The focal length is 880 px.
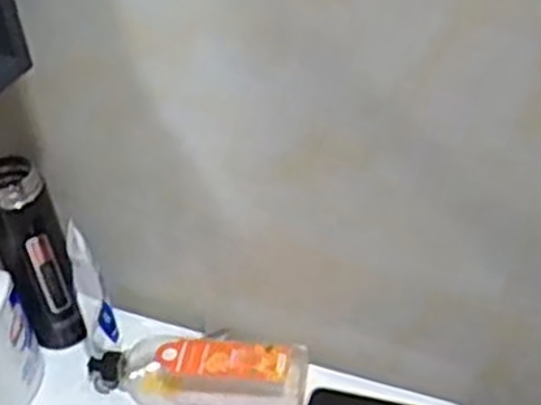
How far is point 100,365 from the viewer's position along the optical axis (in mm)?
881

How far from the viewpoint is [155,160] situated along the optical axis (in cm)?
85.0

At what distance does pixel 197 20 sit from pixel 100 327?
0.344 metres

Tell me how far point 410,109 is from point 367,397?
309mm

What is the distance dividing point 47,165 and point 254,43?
0.298 metres

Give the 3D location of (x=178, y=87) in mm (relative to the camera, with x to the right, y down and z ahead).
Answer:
(-79, -100, 774)

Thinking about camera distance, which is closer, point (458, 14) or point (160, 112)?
point (458, 14)

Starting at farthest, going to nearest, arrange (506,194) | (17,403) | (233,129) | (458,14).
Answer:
(17,403), (233,129), (506,194), (458,14)

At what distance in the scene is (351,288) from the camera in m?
0.839

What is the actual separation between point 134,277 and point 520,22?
0.525m

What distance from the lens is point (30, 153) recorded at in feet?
2.875

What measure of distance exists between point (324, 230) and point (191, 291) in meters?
0.201

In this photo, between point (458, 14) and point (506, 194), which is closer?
point (458, 14)

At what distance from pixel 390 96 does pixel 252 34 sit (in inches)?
4.64

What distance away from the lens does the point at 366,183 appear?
75.0cm

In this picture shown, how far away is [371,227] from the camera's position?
0.781 meters

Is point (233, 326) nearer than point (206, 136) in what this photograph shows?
No

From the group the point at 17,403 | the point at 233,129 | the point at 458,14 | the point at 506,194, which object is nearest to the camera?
the point at 458,14

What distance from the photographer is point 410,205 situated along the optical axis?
2.442ft

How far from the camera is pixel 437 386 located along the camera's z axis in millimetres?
863

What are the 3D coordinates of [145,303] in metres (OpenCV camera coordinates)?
(-0.136, 0.110, 0.967)

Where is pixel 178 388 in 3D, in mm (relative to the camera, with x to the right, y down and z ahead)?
(-90, 184, 869)

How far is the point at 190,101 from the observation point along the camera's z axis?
0.783 metres
